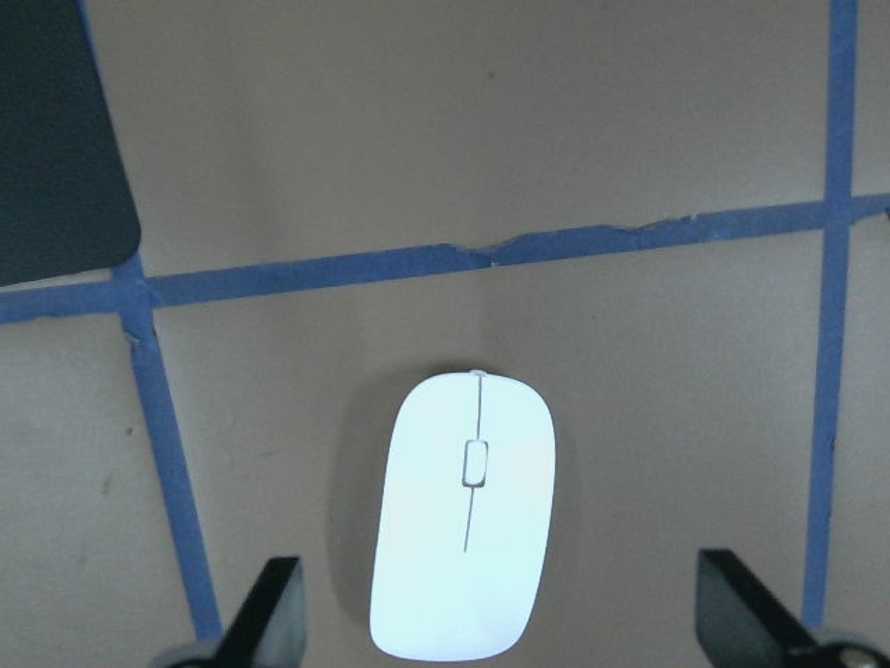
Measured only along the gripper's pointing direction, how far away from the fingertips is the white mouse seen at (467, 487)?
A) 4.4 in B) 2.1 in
B) 2.1 in
